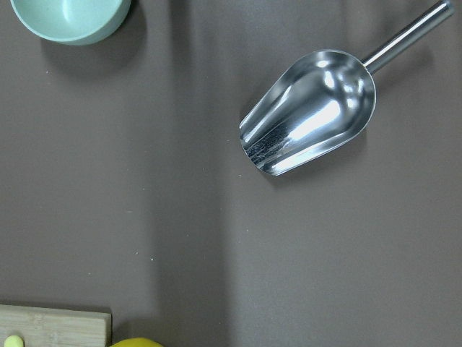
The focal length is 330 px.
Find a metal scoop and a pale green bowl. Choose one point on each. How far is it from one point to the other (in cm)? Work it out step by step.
Metal scoop: at (311, 112), depth ~ 35.6 cm
Pale green bowl: at (68, 18), depth ~ 40.3 cm
Offset across the image ~ 30.8 cm
Depth offset = 40.3 - 35.6 = 4.7 cm
Distance = sqrt(offset across the image**2 + depth offset**2) = sqrt(30.8**2 + 4.7**2) = 31.2 cm
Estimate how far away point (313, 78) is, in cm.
35.2
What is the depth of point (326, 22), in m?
0.382
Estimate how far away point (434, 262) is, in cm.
36.8
